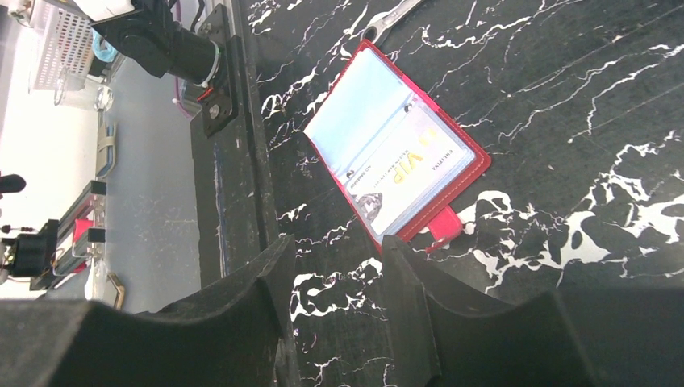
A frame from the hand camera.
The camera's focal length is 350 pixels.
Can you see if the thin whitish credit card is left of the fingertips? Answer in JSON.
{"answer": false}

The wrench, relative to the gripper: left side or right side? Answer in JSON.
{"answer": "right"}

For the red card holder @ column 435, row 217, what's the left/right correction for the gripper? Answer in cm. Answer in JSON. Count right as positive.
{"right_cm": 6.7}

